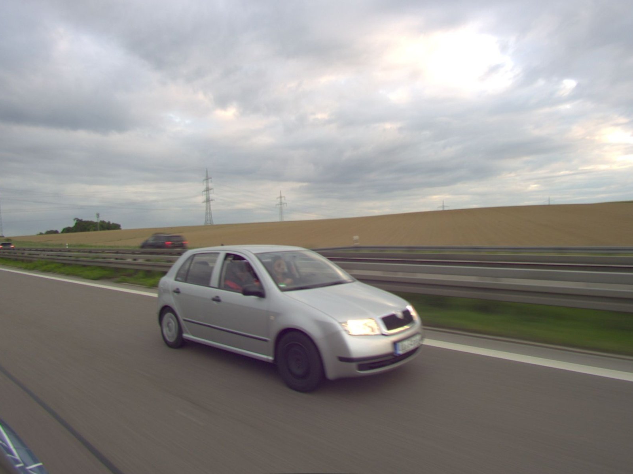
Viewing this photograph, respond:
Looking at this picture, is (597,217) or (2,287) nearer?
(2,287)

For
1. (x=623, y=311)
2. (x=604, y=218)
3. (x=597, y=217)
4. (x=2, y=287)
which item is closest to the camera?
(x=623, y=311)

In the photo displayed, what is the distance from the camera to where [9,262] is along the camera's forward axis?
3048cm

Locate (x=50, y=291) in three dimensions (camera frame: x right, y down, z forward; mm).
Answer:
(-8394, 1671, 12444)

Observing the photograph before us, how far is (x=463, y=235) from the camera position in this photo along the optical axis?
62.6 metres

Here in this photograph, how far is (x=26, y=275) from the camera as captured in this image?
1935 centimetres

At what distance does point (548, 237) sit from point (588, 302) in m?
53.1

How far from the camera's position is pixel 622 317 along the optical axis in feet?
19.7

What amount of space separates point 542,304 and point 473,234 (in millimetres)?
60870

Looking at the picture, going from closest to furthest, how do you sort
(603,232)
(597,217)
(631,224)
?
1. (603,232)
2. (631,224)
3. (597,217)

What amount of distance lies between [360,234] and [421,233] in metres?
13.1

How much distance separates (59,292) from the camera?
468 inches

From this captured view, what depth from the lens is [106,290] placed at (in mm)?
12175

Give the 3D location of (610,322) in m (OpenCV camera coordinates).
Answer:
(4.41, 1.24, 5.93)

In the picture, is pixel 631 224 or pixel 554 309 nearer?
pixel 554 309

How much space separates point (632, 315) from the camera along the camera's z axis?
18.8 feet

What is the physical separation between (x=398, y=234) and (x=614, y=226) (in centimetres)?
3319

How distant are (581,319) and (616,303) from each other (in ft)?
2.00

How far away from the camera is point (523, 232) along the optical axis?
60896 mm

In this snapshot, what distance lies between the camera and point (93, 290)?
12.4m

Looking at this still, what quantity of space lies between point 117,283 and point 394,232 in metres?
67.1

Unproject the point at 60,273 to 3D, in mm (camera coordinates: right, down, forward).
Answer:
(-12394, 1714, 19083)
